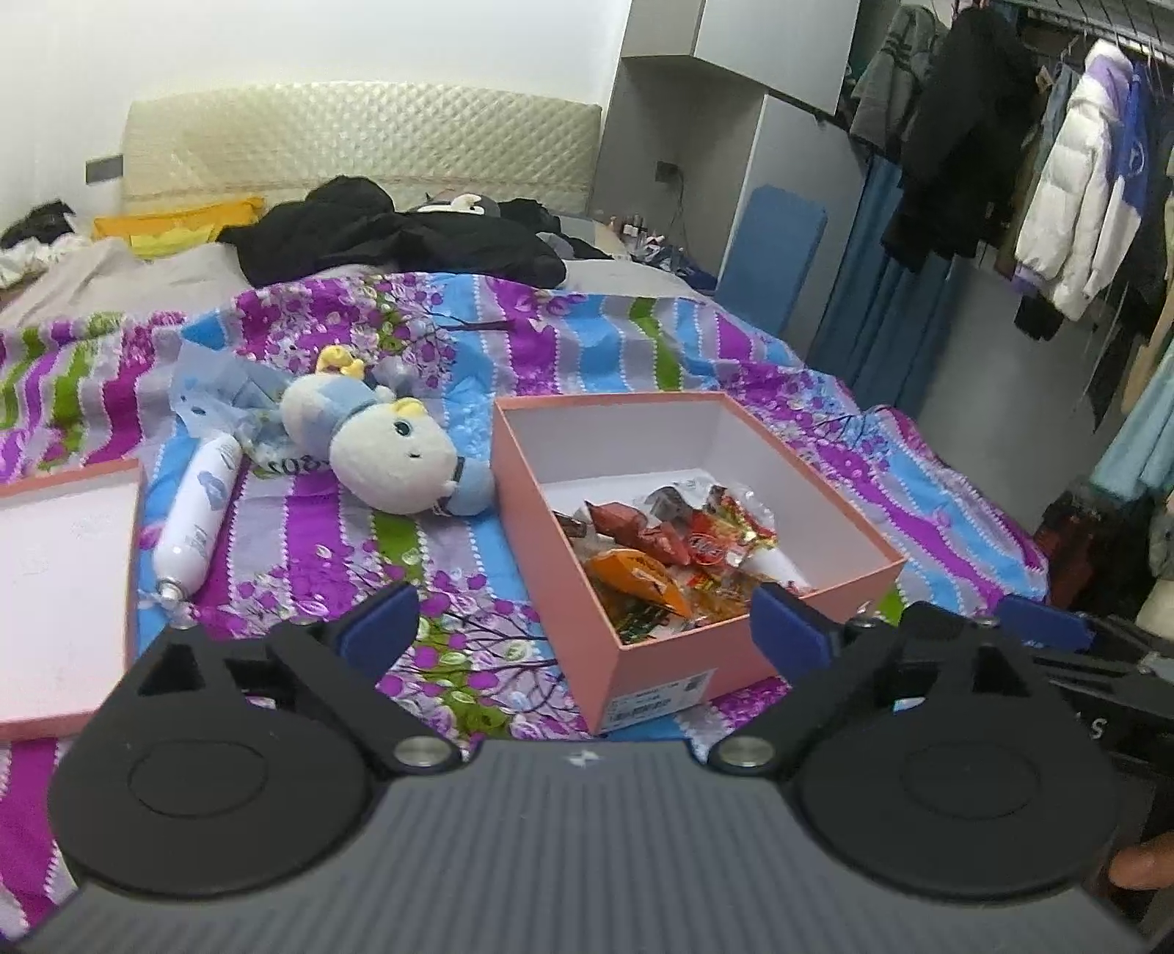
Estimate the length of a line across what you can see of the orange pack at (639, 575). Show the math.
Real size ~ 8.8 cm
Edge pixels: (592, 556), (681, 592)
Size in the image = sqrt((681 - 592)**2 + (592 - 556)**2) = 96 px
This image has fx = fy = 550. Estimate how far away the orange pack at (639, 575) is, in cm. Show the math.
Distance = focal length * real size / size in the image = 550 * 8.8 / 96 = 50.4 cm
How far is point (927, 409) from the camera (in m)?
2.188
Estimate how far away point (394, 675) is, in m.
0.403
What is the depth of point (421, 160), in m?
1.711
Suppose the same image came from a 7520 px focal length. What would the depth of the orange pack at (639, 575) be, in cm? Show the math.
Distance = focal length * real size / size in the image = 7520 * 8.8 / 96 = 689.3 cm
